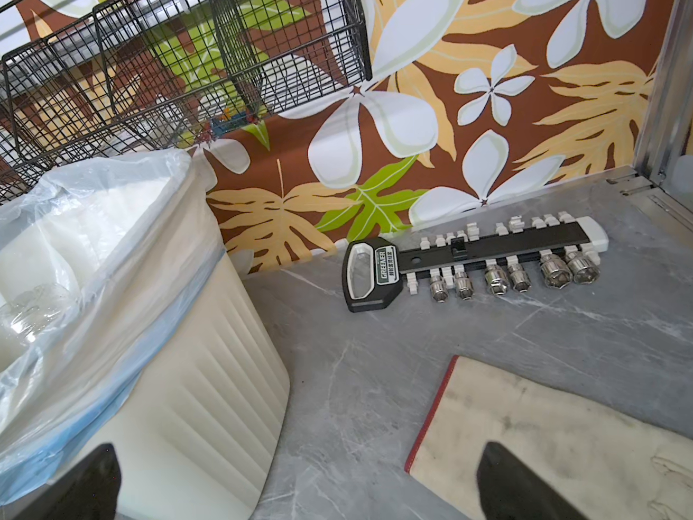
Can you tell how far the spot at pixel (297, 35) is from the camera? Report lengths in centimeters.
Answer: 42.6 cm
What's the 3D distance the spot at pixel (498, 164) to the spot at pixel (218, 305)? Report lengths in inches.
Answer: 18.4 in
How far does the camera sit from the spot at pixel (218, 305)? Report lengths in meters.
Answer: 0.286 m
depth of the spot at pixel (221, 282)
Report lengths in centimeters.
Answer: 29.2 cm
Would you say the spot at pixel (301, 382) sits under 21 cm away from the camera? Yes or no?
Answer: no
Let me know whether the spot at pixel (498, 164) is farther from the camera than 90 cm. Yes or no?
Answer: no
